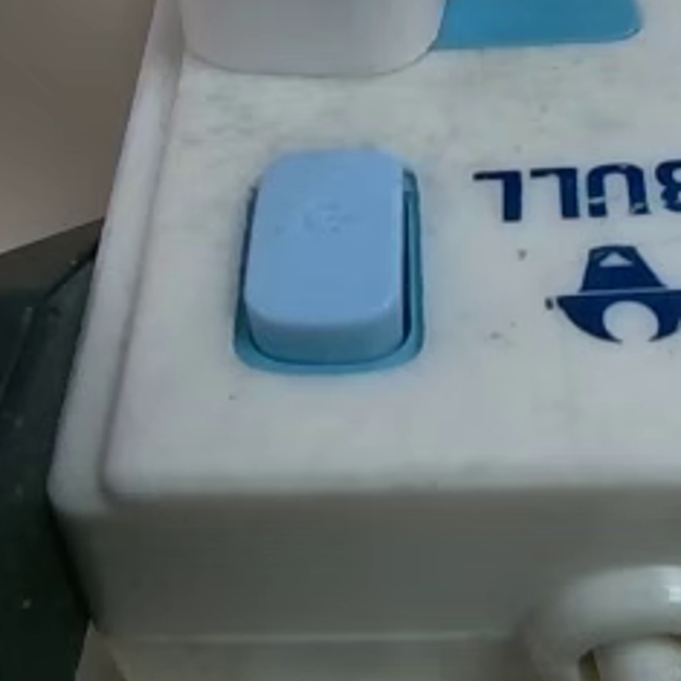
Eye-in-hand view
The switch is at a depth of 3 in.
